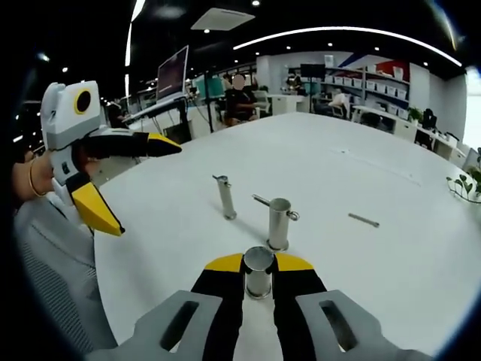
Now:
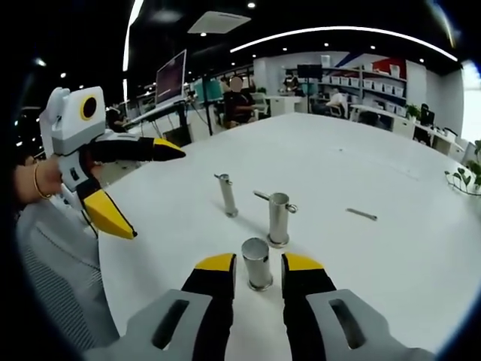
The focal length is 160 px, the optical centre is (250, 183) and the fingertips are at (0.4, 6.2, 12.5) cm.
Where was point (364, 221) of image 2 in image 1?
[365, 227]
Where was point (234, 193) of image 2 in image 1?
[232, 196]
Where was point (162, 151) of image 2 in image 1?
[157, 146]
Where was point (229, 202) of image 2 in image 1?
[227, 205]
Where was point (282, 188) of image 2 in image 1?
[283, 191]
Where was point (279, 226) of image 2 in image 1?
[279, 232]
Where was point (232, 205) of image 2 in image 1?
[231, 208]
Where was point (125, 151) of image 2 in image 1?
[120, 146]
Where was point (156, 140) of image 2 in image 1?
[151, 135]
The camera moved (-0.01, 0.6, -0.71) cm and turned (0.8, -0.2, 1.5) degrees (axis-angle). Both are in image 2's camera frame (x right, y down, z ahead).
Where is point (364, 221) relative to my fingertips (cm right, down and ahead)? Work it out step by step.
Match in image 1: (365, 227)
Lens distortion: too large to triangulate
Depth ≈ 18.1 cm
Right of the camera ≈ 16.3 cm
Down from the camera ≈ 5.3 cm
Offset = (right, down, depth) − fingertips = (16.3, 5.3, 18.1) − (0.4, 6.2, 12.5) = (15.9, -0.9, 5.6) cm
If I closed now, would that point be between the fingertips? no
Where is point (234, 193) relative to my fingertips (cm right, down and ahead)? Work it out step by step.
Match in image 1: (232, 196)
Lens distortion: small
With the camera's turn undone = (232, 196) rotated by (-0.8, 0.2, -1.5) degrees = (233, 199)
Parallax in y = 199 − 193 = 6 px, too small to triangulate
Depth ≈ 27.2 cm
Right of the camera = (x − centre x) × depth ÷ focal length = (234 − 250) × 27.2 ÷ 160 = -2.7 cm
Down from the camera = (y − centre y) × depth ÷ focal length = (193 − 183) × 27.2 ÷ 160 = 1.7 cm
Offset = (right, down, depth) − fingertips = (-2.7, 1.7, 27.2) − (0.4, 6.2, 12.5) = (-3.1, -4.5, 14.7) cm
If I closed now, would that point be between the fingertips? no
